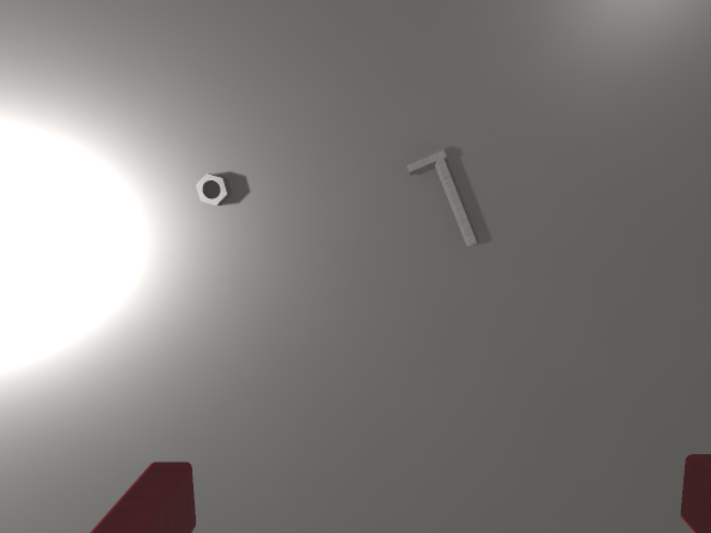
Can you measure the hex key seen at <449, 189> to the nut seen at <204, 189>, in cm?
about 14.0 cm

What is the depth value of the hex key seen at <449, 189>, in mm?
about 273 mm

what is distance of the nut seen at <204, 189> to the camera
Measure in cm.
about 29.2 cm

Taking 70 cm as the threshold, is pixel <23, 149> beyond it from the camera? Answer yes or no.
no

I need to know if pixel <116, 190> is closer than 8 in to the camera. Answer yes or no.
no

